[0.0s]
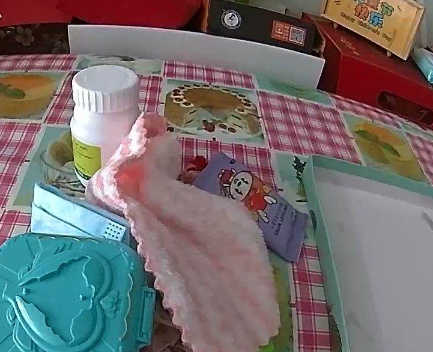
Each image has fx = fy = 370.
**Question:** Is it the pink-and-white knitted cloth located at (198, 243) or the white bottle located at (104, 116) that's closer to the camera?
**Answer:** The pink-and-white knitted cloth

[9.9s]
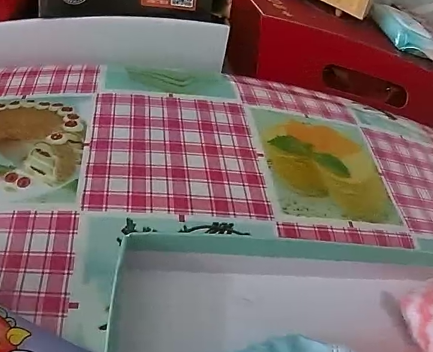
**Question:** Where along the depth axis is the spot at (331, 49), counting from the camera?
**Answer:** About 44.9 cm

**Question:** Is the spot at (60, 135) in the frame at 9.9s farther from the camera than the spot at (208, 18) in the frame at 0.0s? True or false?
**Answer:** False

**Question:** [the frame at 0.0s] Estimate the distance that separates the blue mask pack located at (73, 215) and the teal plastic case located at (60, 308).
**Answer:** About 7.0 cm

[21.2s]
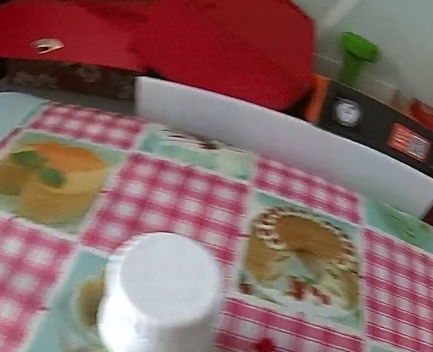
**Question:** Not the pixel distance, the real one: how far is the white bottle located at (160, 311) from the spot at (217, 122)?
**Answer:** About 33.4 cm

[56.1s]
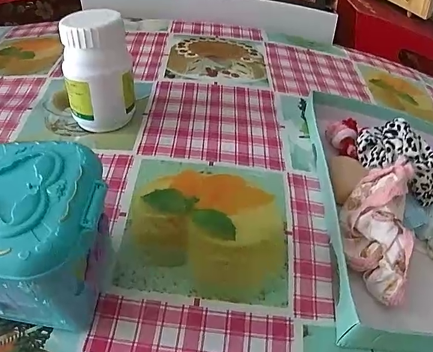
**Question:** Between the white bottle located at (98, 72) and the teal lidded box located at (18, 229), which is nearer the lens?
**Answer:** The teal lidded box

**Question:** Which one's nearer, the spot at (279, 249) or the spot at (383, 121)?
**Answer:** The spot at (279, 249)

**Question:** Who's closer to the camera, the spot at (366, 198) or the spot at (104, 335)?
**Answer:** The spot at (104, 335)

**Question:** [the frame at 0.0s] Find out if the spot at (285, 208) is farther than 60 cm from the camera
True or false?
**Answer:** False

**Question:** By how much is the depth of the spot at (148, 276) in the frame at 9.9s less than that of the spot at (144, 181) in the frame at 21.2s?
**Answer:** 15.3 cm

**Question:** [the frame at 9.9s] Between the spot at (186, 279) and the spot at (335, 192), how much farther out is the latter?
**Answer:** About 8.4 cm

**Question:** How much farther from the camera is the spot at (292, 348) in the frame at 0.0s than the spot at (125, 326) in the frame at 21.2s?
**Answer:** 9.4 cm

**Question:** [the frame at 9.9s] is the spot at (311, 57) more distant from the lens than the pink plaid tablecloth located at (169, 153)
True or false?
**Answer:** True

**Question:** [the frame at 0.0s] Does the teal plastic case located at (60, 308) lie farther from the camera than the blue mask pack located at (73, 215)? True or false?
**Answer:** False

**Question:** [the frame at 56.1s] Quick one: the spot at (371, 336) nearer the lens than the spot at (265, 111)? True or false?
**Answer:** True

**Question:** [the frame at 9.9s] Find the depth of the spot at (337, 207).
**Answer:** About 26.6 cm

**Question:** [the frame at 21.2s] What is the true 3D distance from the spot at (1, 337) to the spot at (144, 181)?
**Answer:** About 18.9 cm

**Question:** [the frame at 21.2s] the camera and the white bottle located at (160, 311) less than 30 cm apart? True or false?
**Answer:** True

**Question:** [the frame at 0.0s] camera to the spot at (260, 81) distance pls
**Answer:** About 52.3 cm

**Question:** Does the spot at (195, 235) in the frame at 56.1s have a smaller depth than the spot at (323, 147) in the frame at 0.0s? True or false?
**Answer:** True

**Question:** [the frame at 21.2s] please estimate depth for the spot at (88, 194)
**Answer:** About 31.4 cm

